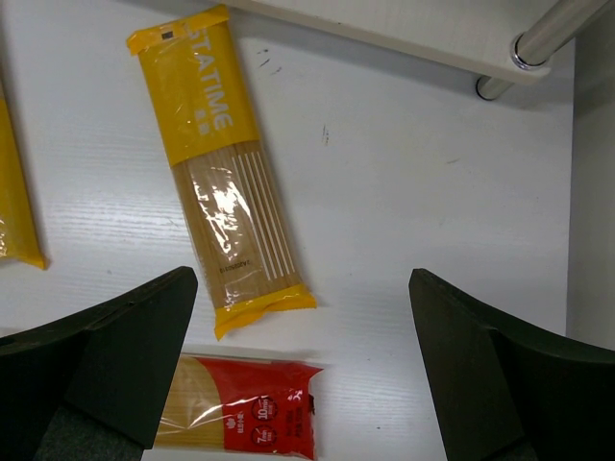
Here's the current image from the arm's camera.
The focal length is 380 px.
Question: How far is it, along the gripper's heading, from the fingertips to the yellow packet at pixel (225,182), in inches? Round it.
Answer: Roughly 6 inches.

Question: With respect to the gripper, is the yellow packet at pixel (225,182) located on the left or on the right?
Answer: Left.

